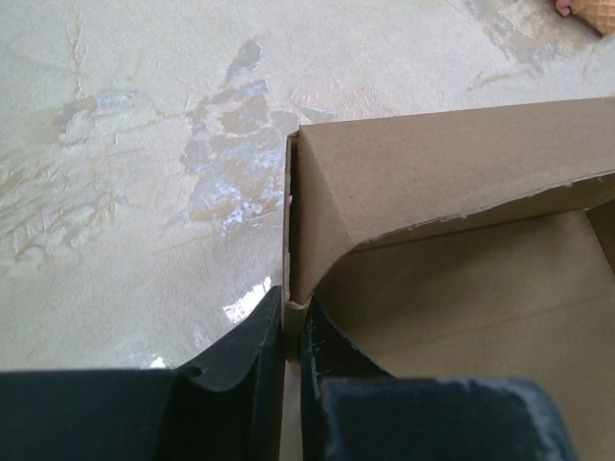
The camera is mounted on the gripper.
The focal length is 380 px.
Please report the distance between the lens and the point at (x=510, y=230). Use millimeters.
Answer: 209mm
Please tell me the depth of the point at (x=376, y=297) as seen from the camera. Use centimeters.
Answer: 18.7cm
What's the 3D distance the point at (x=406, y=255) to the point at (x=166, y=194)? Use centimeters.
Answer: 12.5cm
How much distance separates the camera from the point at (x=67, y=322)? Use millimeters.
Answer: 168mm
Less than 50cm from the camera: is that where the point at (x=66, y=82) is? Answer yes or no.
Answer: yes
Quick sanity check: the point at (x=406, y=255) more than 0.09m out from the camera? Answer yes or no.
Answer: yes
